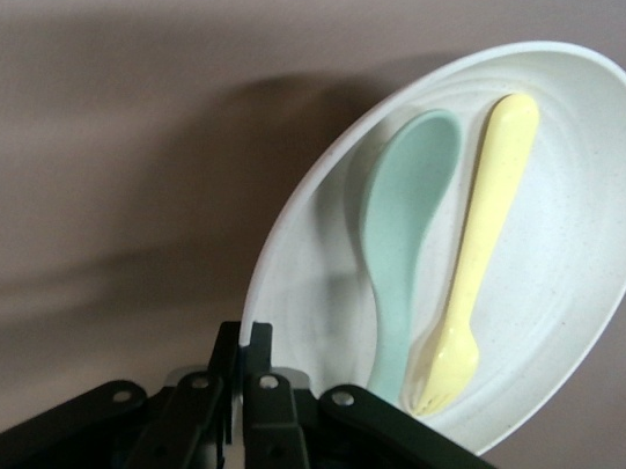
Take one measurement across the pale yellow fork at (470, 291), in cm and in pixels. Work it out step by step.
True span ≈ 14.5 cm
Edge pixels: (440, 409), (521, 93)
Apparent span = sqrt((521 - 440)^2 + (409 - 93)^2) = 326 px
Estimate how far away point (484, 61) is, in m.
0.153
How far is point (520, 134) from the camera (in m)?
0.177
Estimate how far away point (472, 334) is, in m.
0.216
